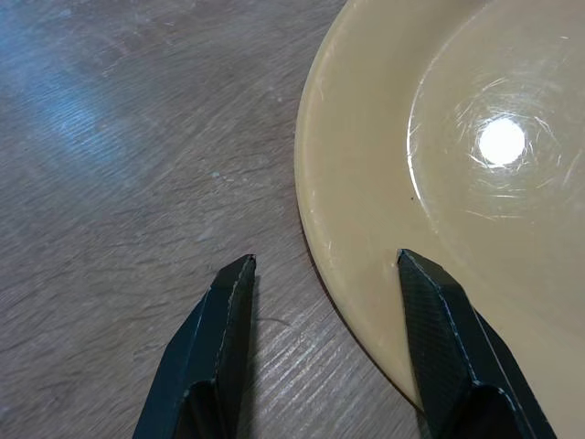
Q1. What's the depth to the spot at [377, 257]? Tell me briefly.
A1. The spot at [377, 257] lies at roughly 4.3in from the camera.

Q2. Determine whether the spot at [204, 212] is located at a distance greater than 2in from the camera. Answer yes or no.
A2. Yes

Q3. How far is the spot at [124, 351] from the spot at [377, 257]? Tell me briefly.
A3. Taking depth into account, the spot at [124, 351] and the spot at [377, 257] are 3.1in apart.

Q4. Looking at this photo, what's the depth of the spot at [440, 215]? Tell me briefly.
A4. In camera coordinates, the spot at [440, 215] has a depth of 4.6in.

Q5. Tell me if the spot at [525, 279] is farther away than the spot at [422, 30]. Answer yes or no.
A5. No

